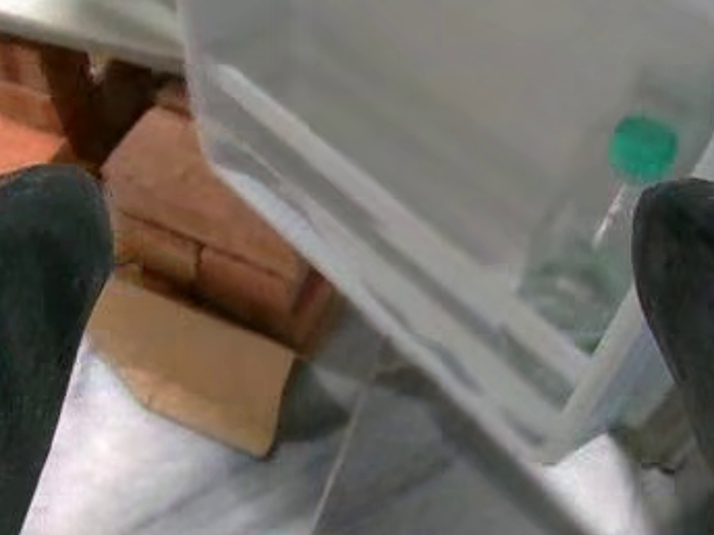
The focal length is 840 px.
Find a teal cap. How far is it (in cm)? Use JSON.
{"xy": [644, 148], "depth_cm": 40.7}
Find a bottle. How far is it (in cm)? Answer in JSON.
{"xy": [580, 268], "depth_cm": 47.0}
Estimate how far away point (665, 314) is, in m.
0.095
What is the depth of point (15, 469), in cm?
7.5
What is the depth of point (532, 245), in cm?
49.5
